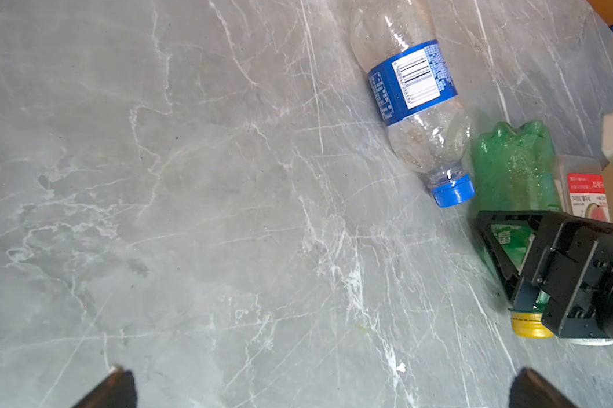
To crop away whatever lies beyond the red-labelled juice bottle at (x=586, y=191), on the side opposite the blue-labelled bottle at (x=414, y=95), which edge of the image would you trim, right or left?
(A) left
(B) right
(B) right
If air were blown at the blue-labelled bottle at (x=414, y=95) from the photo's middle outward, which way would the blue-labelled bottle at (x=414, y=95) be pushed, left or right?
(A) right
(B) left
(A) right
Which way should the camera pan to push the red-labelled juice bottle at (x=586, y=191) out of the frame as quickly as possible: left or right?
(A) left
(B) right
(A) left
